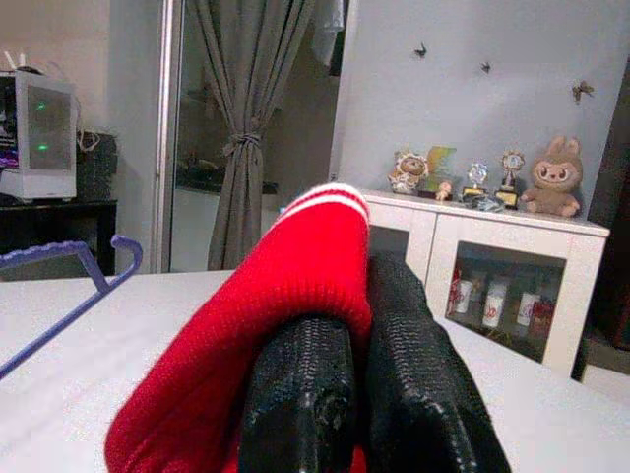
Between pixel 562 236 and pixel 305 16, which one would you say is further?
pixel 305 16

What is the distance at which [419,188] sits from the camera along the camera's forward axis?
1.32 meters

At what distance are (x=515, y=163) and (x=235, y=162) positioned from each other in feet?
3.18

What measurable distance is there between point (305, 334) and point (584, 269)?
1037mm

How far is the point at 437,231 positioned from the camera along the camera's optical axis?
3.360 ft

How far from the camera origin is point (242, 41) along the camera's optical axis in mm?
1472

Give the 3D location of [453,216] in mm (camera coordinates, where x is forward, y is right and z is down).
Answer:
(1004, 352, -39)

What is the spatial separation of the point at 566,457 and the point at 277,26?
146.9cm

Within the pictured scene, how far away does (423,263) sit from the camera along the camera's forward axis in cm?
105.1

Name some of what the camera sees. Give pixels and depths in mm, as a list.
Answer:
- white sideboard (472,250): 1008 mm

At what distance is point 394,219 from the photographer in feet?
3.50

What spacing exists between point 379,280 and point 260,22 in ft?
5.24

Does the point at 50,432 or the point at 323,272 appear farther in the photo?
the point at 50,432

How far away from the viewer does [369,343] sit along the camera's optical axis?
69 millimetres

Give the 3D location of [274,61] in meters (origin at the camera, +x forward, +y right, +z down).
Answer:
(1.459, -0.144, -0.623)

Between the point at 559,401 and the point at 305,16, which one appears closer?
the point at 559,401

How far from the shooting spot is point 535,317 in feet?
3.23

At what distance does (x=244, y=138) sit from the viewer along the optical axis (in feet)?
5.01
